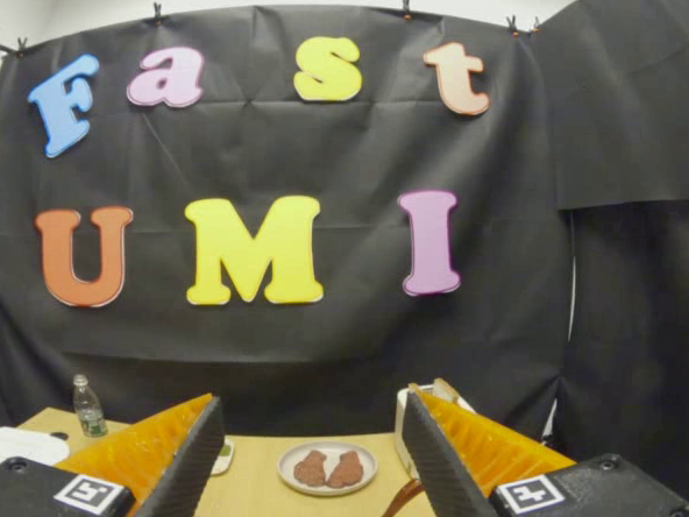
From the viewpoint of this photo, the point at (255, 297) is 92.1 cm away.
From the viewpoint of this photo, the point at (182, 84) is 90.4 cm away.
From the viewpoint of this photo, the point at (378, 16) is 104.4 cm away.
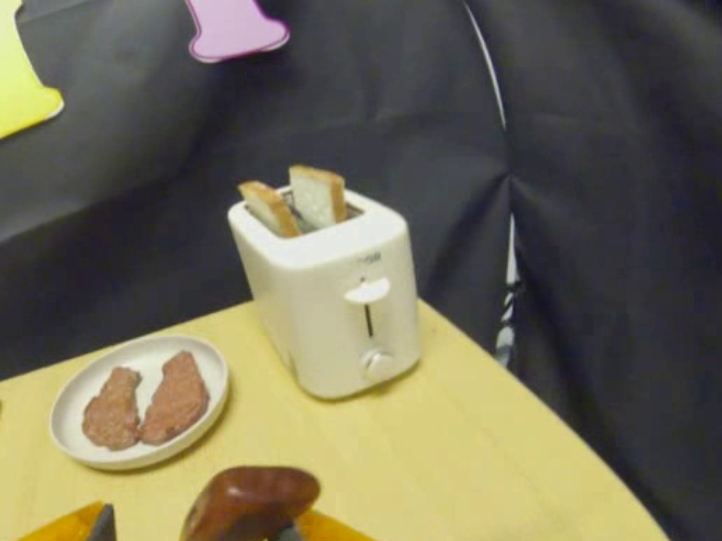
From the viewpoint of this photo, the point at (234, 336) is 49.5 cm away.
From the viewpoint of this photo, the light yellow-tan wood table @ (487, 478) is 29.0 cm away.
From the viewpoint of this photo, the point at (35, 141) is 49.7 cm away.
